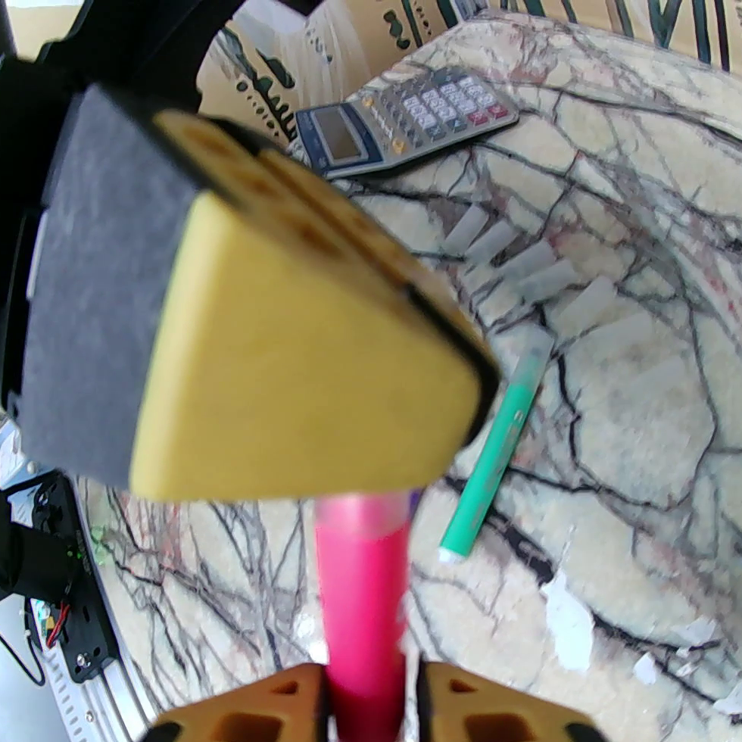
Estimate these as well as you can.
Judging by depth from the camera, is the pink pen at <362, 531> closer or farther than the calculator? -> Closer.
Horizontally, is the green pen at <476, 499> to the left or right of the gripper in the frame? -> Right.
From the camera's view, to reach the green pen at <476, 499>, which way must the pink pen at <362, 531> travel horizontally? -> Right.
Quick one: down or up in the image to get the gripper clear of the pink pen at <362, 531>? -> Down.
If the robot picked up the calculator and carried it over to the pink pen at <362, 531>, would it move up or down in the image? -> Down.
